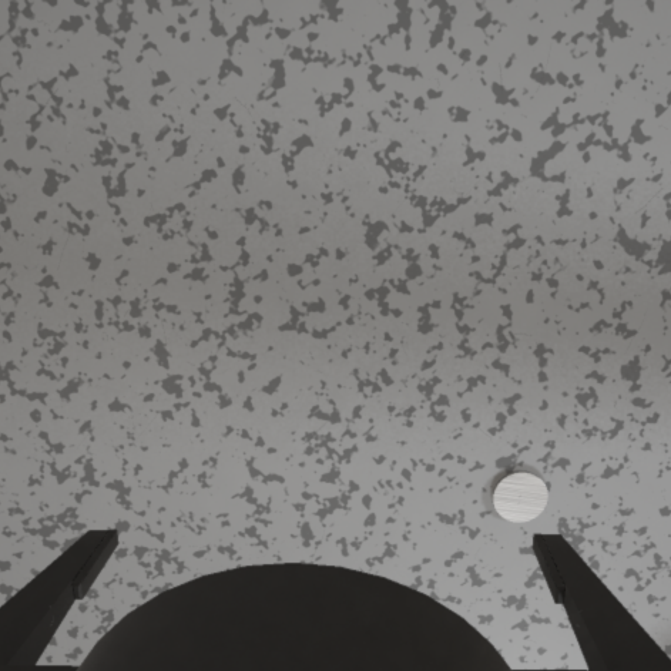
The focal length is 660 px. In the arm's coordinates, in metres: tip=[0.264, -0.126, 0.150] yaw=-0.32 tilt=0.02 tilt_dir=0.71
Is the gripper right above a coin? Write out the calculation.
Coin: pixel (520, 496)
Going straight down, the gripper lands at: (341, 386)
Error right in the picture ≈ 0.078 m
Error up in the picture ≈ -0.049 m
Picture right, in the arm's axes = (cos(yaw), sin(yaw)) = (cos(-0.32), sin(-0.32)) = (0.949, -0.315)
Picture up, in the arm's axes = (-sin(yaw), cos(yaw)) = (0.315, 0.949)
Move = error right × picture right + error up × picture up = 0.078 × (0.949, -0.315) + (-0.049) × (0.315, 0.949) = (0.059, -0.071) m
Target = tip + move = (0.264, -0.126) + (0.059, -0.071) = (0.323, -0.197) m
Distance to move = √(0.059² + (-0.071)²) = 0.092 m
Lined up (within 0.02 m)? 0.092 ≥ 0.02, so no
